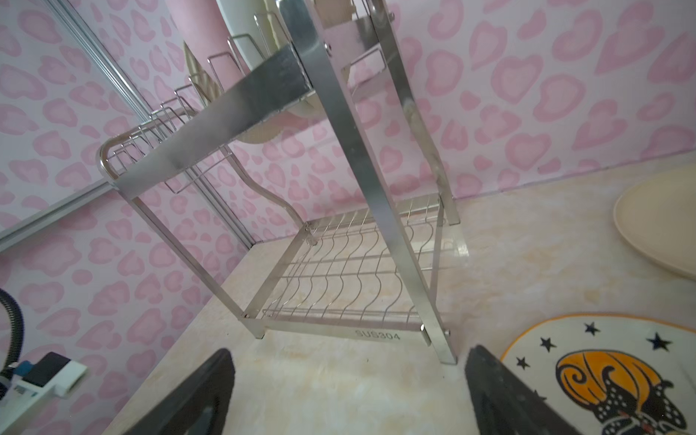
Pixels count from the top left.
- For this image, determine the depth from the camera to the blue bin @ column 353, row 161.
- can't see any blue bin
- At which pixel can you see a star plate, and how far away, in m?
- column 611, row 366, 0.240m
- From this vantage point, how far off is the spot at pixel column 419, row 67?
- 0.472m
